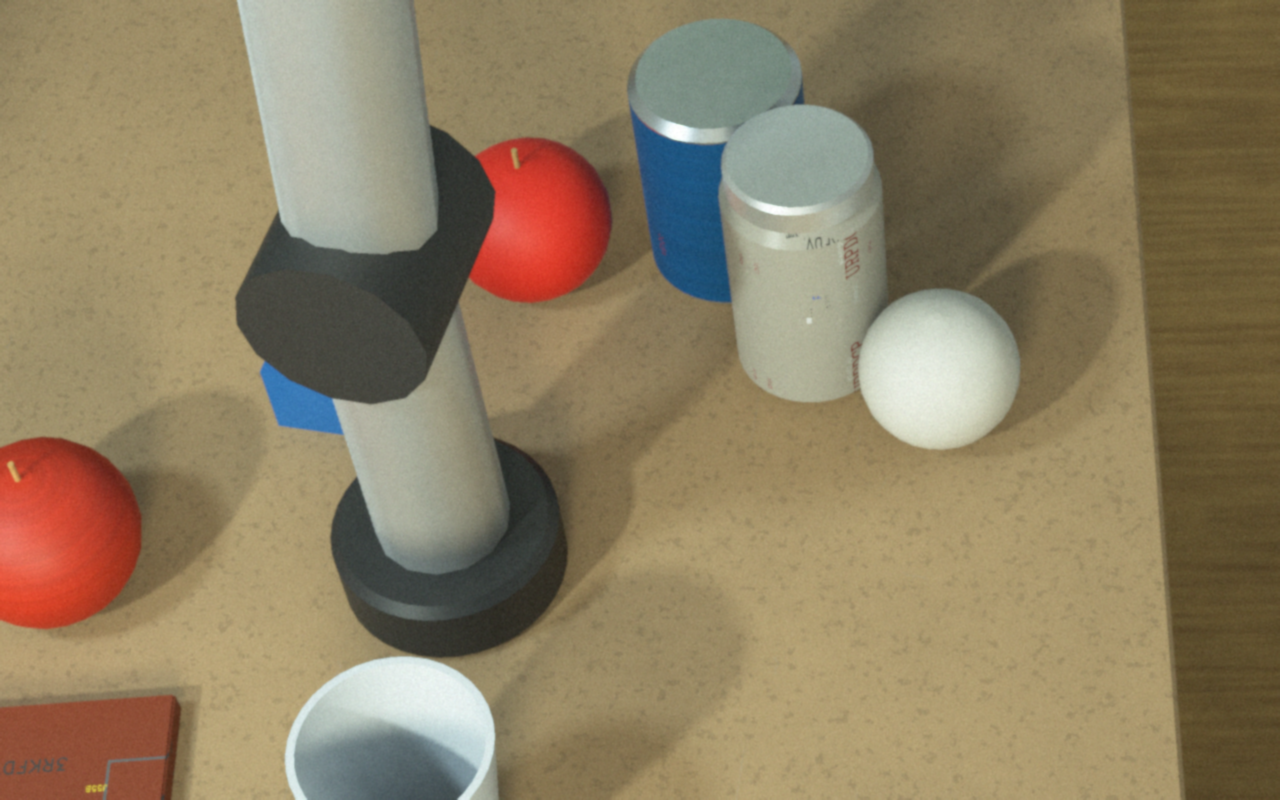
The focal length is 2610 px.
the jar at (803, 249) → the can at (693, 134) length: 0.077 metres.
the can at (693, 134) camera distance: 1.079 metres.
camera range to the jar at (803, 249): 1.039 metres.
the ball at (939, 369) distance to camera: 1.050 metres.
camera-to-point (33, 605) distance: 1.049 metres.
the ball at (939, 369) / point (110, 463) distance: 0.342 metres.
